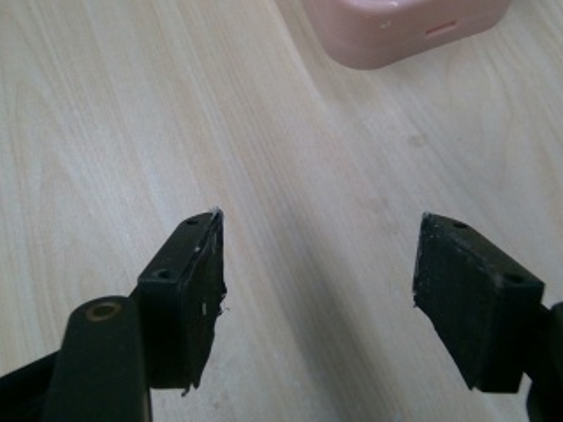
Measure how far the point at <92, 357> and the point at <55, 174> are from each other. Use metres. ~0.130 metres
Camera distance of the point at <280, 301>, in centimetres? Close to 14.4 centimetres.
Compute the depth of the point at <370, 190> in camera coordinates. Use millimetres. That's 151 millimetres.
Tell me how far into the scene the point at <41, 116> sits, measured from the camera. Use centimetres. Close to 16.7 centimetres.
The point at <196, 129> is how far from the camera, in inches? Roughly 6.3 inches.
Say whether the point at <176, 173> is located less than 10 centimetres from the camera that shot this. no
